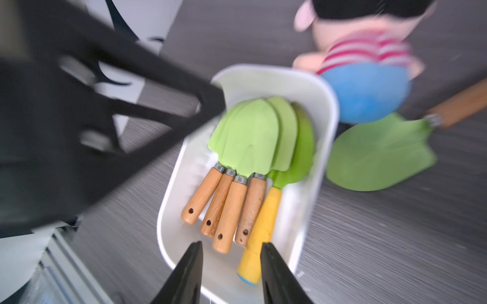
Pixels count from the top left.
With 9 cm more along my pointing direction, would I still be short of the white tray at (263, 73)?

Yep

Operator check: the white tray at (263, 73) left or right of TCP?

Right

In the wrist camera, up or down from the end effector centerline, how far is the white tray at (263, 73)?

7.6 cm up

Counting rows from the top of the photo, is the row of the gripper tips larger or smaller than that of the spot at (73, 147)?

Larger

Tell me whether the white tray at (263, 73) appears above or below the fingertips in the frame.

Above

